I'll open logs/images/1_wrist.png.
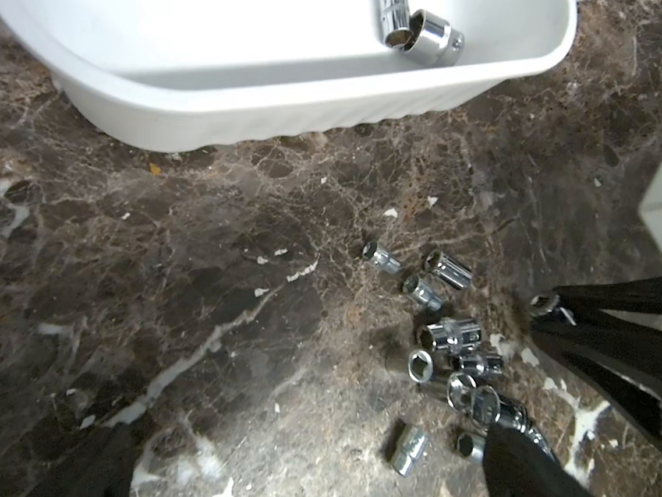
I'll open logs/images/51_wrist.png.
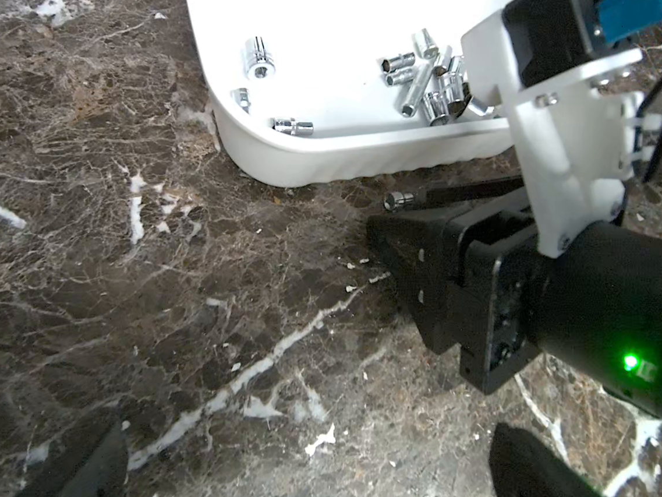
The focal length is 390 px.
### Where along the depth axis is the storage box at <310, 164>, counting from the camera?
201 mm

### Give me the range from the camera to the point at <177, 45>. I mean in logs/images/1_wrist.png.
168 mm

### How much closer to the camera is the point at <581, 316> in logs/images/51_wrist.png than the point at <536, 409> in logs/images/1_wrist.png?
83 mm

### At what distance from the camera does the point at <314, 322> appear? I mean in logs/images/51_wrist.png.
219 mm

